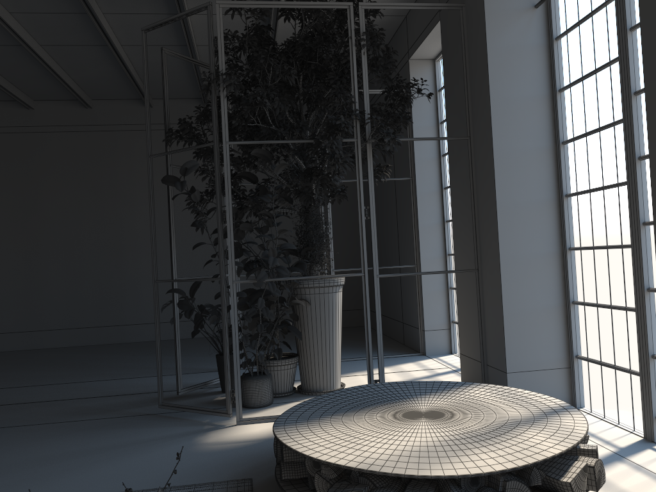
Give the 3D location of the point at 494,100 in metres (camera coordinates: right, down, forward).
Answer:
(1.32, -1.15, 4.50)

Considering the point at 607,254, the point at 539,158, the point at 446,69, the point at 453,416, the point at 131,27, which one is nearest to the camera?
the point at 453,416

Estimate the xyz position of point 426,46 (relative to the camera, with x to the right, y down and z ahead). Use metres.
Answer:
(1.18, -2.39, 6.82)

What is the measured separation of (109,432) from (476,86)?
4089 mm

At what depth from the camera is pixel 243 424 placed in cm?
451

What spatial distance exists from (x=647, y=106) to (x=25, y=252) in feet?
32.3

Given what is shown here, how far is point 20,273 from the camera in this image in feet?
32.2

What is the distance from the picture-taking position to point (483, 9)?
4516 mm

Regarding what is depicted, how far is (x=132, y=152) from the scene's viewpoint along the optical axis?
10130 millimetres

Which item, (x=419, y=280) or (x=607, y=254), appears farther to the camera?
(x=419, y=280)

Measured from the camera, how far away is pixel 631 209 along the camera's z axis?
3.71 meters

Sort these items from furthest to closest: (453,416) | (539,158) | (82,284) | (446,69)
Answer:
(82,284) → (446,69) → (539,158) → (453,416)

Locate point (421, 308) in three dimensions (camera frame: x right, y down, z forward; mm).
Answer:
(1192, 793, 7214)

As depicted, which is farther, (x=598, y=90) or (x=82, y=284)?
(x=82, y=284)

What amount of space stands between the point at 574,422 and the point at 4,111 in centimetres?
1029

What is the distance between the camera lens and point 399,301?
8.27 metres

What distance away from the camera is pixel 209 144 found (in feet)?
15.1

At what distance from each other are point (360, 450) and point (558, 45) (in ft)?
11.7

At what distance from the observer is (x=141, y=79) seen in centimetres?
911

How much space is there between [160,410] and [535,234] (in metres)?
3.56

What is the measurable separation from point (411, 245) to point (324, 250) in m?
2.24

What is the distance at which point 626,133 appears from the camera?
3.72m

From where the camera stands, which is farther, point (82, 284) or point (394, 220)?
point (82, 284)
